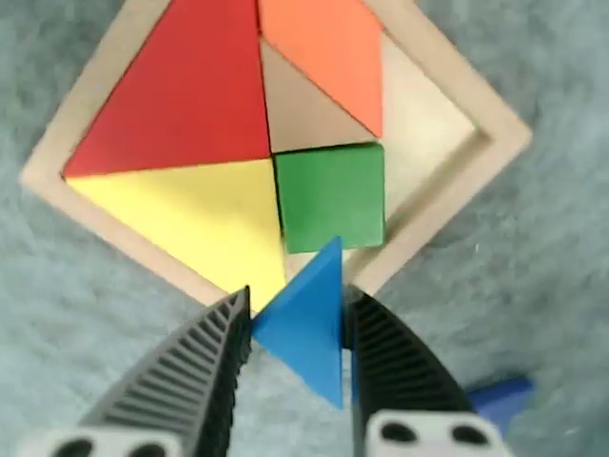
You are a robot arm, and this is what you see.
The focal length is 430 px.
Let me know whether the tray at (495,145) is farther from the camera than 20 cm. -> No.
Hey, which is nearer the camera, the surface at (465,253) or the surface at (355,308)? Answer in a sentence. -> Weighing the surface at (465,253) against the surface at (355,308) for camera distance, the nearer is the surface at (355,308).
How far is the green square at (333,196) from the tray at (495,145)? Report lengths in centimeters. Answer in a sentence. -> The green square at (333,196) and the tray at (495,145) are 5.2 cm apart.
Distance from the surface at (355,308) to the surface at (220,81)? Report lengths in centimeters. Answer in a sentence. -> distance from the surface at (220,81) to the surface at (355,308) is roughly 7.0 cm
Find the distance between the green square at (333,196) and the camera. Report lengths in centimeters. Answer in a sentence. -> Seen from the camera, the green square at (333,196) lies at a depth of 13.5 cm.
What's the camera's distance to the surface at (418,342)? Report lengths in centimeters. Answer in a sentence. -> The camera's distance to the surface at (418,342) comes out to 9.8 cm.
